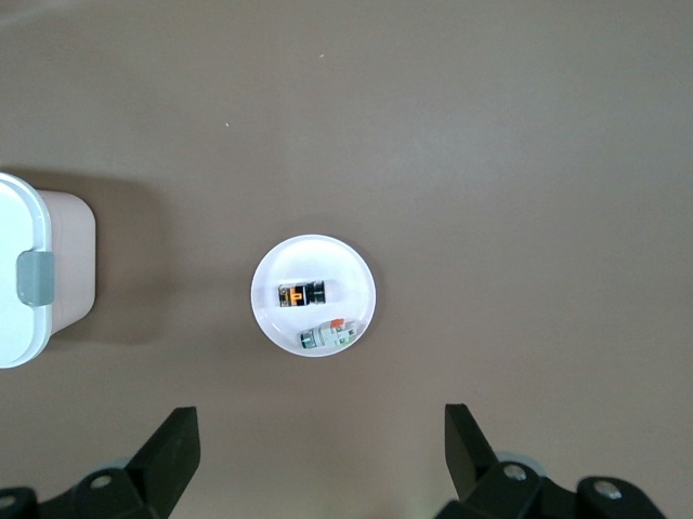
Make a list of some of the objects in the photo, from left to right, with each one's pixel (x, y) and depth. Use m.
- white plastic container: [48, 238]; 0.498 m
- white round plate: [350, 284]; 0.628 m

